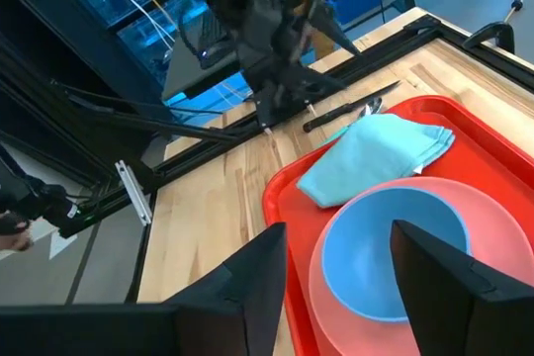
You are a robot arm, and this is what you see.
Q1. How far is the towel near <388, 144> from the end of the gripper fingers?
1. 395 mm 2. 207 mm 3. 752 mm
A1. 1. 395 mm

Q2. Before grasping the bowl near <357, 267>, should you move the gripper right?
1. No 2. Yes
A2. 2. Yes

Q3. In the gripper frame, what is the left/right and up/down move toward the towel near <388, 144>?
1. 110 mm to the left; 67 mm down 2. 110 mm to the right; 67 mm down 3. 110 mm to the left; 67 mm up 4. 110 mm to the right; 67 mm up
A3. 2. 110 mm to the right; 67 mm down

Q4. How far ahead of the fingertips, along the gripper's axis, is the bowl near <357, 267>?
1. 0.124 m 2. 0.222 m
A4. 2. 0.222 m

